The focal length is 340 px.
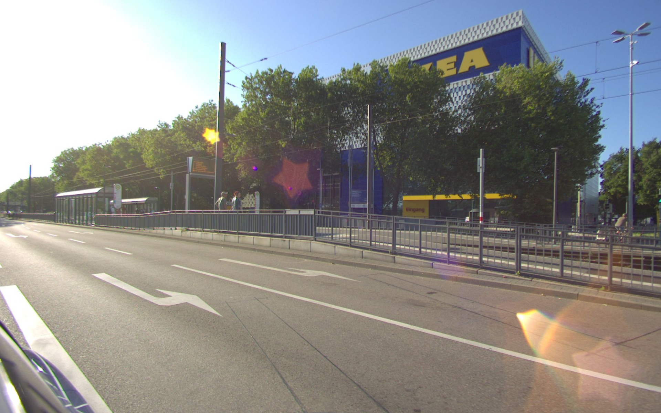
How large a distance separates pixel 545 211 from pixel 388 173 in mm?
16592

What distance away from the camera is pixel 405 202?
6407cm

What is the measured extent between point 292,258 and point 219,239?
5.09m

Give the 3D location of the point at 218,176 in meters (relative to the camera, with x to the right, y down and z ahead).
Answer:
(-4.85, -1.25, 15.50)

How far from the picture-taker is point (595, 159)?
29.8 meters

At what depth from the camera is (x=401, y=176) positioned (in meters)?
47.1

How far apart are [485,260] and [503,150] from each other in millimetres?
31604

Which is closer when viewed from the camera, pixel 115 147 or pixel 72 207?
pixel 72 207

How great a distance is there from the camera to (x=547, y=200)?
3164 centimetres

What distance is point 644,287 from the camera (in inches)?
240

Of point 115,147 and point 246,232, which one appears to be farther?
point 115,147

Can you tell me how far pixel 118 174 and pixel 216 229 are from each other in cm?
6932

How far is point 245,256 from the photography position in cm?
1084

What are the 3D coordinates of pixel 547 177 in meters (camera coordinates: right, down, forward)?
(22.94, -2.80, 35.52)

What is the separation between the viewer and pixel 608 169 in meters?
43.1

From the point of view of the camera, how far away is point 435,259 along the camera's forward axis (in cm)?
828

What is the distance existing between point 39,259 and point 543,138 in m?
35.2

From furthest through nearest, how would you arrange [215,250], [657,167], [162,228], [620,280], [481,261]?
[657,167] → [162,228] → [215,250] → [481,261] → [620,280]

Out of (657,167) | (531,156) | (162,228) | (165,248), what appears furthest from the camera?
(657,167)

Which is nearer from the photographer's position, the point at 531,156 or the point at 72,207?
the point at 531,156

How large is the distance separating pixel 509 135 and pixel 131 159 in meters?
67.9

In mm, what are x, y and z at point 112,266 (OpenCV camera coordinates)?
(-5665, 1574, 9156)

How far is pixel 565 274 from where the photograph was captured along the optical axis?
20.7 ft
